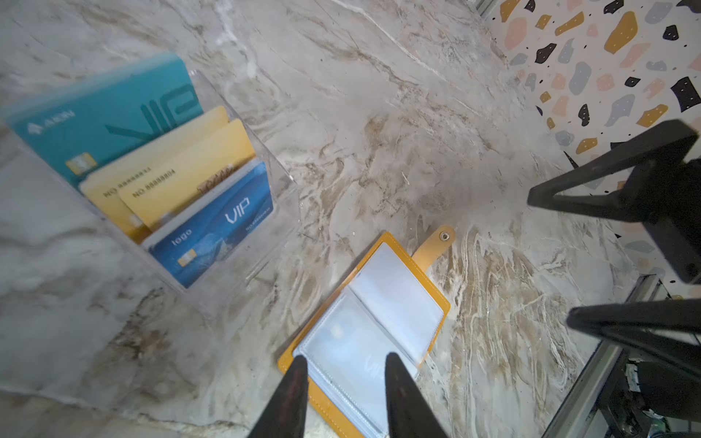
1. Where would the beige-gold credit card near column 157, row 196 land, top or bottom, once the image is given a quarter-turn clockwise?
top
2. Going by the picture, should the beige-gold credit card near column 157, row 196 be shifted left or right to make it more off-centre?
left
